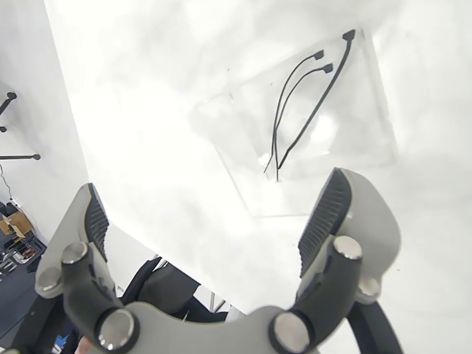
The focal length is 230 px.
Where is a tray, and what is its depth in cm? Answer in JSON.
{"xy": [387, 131], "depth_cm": 13.7}
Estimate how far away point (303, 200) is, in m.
0.190
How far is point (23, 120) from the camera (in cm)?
202.5
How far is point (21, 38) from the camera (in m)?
1.427
